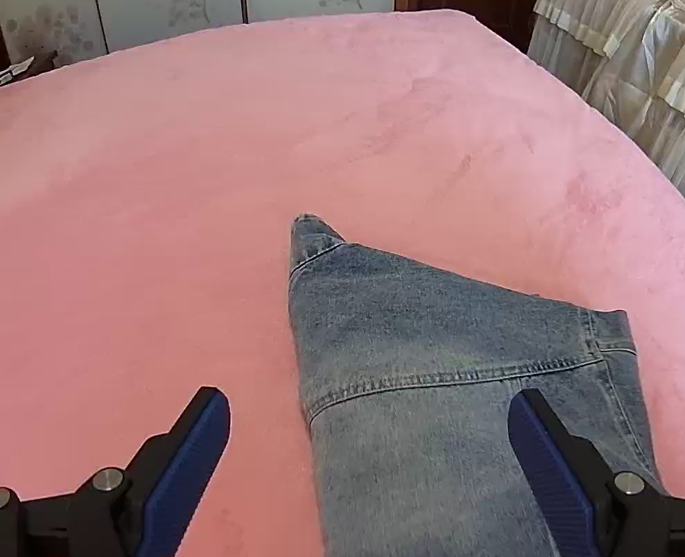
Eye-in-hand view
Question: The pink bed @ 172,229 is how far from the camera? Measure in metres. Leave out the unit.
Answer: 0.501

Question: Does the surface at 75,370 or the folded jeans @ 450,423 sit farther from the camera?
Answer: surface at 75,370

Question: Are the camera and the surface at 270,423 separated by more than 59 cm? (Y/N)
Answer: N

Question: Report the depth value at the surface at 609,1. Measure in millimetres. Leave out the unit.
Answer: 1028

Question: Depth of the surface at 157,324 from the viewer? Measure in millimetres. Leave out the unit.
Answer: 403

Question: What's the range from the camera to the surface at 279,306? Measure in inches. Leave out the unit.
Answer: 16.3

